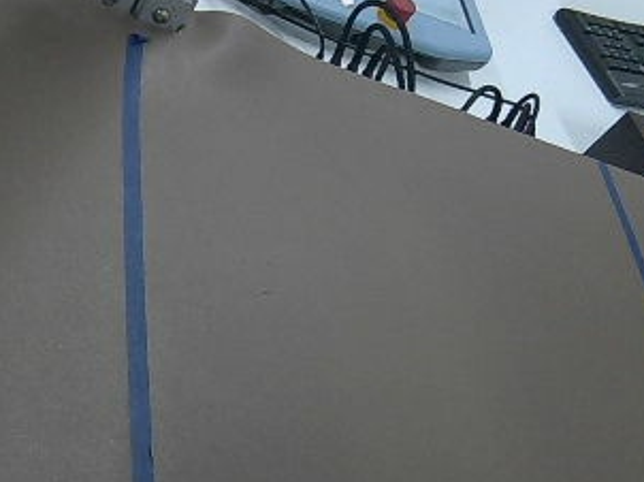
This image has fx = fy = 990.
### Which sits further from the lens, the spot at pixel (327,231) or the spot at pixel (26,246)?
The spot at pixel (327,231)

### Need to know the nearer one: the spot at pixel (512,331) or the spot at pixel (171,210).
The spot at pixel (171,210)

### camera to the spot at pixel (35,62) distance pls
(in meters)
~0.530 m

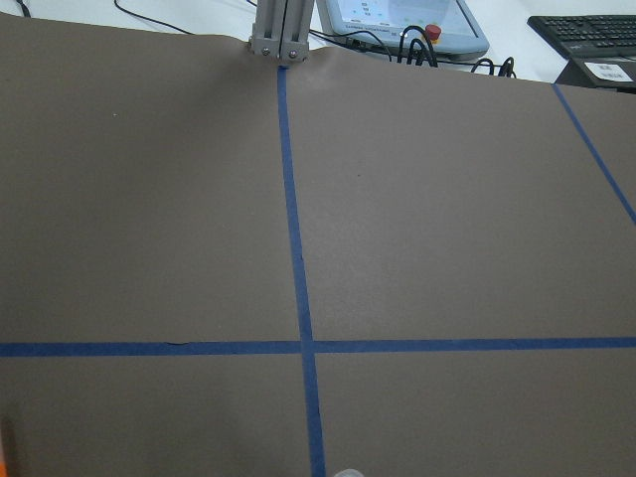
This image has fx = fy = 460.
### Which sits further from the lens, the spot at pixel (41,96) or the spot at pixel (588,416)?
The spot at pixel (41,96)

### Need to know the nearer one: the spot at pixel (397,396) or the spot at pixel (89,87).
The spot at pixel (397,396)

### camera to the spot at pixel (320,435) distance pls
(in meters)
~0.320 m

